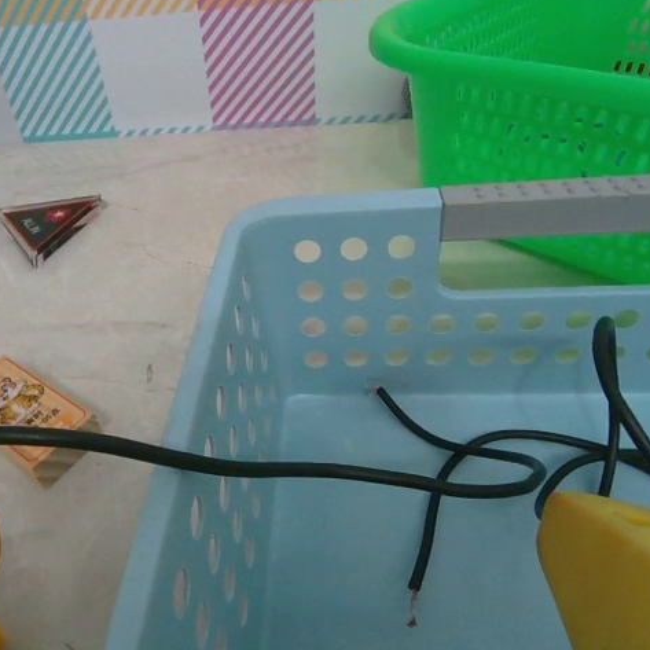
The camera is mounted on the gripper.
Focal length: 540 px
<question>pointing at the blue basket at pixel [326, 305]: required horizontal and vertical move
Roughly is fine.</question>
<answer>2 cm right; 0 cm up</answer>
